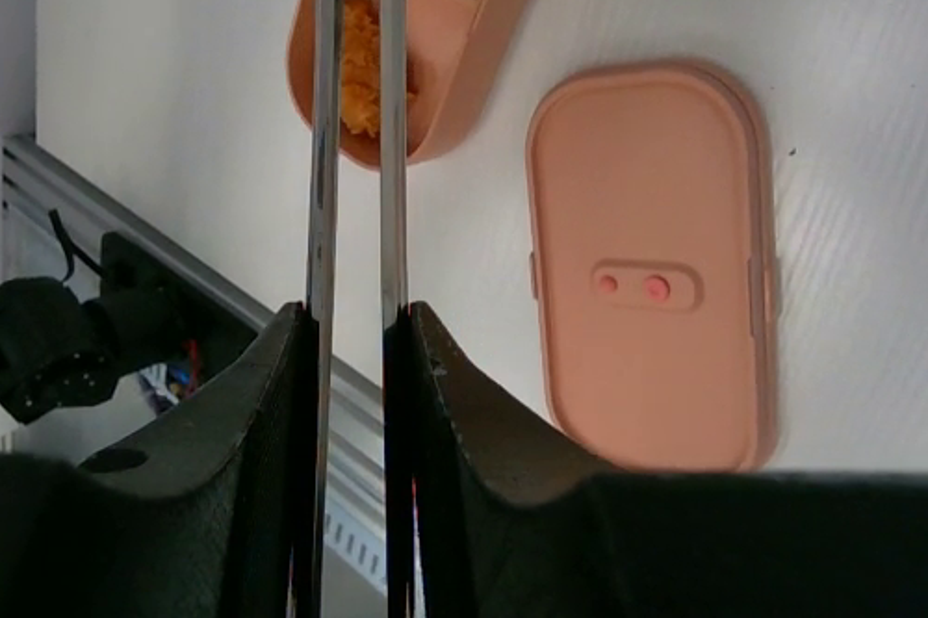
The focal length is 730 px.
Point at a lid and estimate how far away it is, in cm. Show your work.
Location: (654, 262)
Opposite edges: (533, 274), (772, 262)
Apparent span = √((772 - 533)² + (274 - 262)²) = 239 px
True span ≈ 10.1 cm
Depth = focal length × true span / apparent span = 730 × 10.1 / 239 = 30.8 cm
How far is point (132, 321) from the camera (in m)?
0.521
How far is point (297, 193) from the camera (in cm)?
45.7
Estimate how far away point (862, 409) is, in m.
0.271
